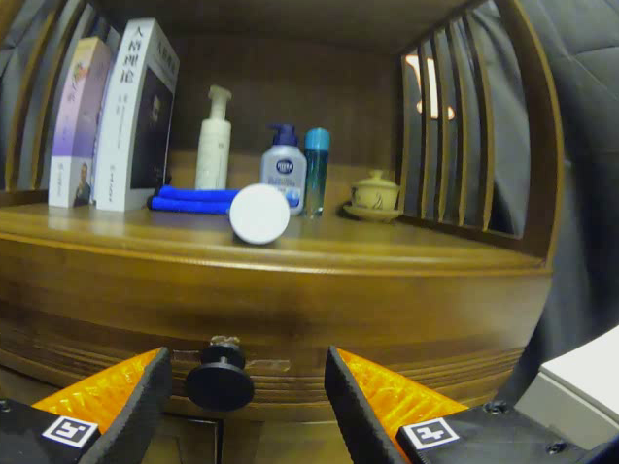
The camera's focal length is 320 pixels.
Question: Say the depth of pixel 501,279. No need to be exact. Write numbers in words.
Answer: Twenty-two centimetres

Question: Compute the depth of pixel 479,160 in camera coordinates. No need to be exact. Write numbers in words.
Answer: Thirty-four centimetres

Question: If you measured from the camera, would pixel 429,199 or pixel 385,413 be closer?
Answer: Pixel 385,413

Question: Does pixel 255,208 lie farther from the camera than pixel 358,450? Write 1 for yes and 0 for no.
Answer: 1

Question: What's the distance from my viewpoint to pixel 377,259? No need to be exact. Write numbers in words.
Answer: Twenty centimetres

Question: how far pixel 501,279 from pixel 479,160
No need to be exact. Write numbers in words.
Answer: Twenty centimetres

